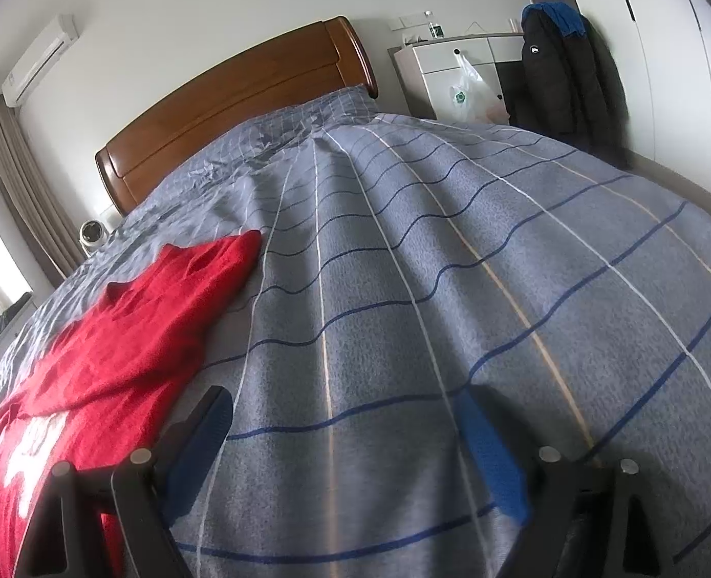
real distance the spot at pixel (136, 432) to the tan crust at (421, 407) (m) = not in this picture
the spot at pixel (250, 152) or the spot at pixel (149, 439) in front = spot at pixel (149, 439)
grey striped bedspread (x, y) = (440, 310)
